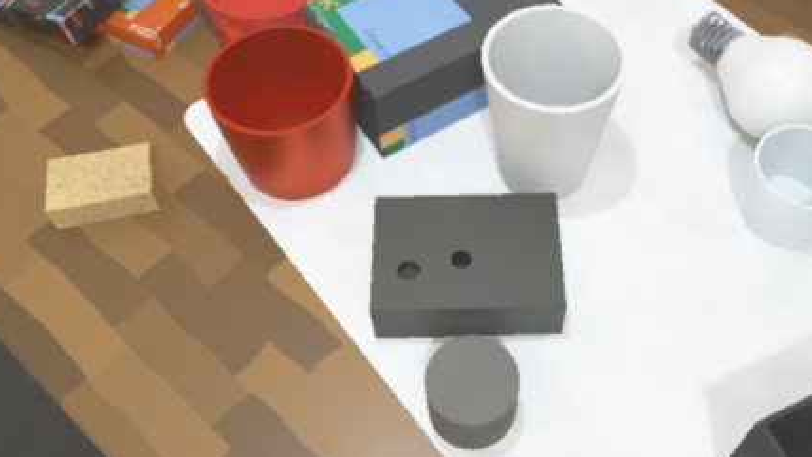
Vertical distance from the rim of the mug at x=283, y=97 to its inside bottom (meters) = 0.062
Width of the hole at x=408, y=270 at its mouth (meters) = 0.011
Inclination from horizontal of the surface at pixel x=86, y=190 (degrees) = 0
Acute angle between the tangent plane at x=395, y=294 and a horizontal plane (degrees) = 0
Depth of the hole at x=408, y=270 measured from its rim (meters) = 0.007
